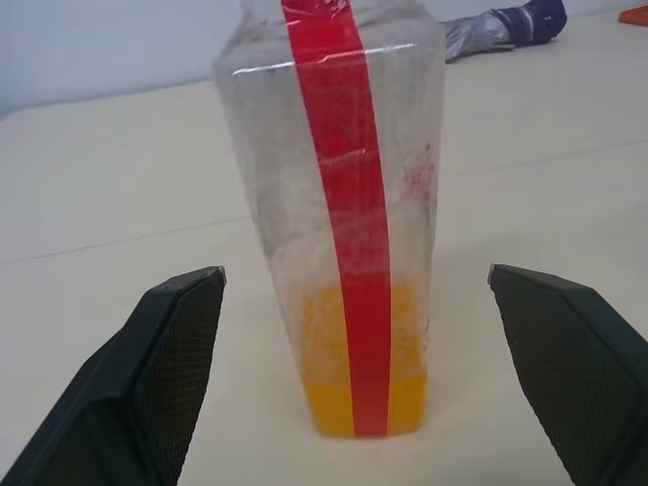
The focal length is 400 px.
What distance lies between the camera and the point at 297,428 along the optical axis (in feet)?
0.51

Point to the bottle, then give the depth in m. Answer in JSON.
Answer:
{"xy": [348, 222], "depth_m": 0.097}

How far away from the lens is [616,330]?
0.07 m

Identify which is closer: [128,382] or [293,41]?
[128,382]

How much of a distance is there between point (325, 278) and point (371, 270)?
0.040ft

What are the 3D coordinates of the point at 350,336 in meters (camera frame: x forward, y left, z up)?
(0.118, -0.007, -0.027)

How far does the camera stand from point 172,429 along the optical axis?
0.07m

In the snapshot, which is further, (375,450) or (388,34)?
(375,450)

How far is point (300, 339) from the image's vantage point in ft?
0.40

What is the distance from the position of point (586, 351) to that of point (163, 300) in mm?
75

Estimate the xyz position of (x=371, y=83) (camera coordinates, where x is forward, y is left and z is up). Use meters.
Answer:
(0.075, -0.008, 0.030)

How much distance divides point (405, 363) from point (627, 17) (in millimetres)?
685

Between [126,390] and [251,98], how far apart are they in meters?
0.06

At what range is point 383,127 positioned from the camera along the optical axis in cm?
8.1

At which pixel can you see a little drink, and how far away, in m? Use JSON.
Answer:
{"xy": [319, 354], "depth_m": 0.125}

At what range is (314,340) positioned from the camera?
0.12 meters

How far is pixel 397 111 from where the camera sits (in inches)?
3.14

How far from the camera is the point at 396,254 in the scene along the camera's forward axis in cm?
10.2

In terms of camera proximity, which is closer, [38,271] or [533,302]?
[533,302]
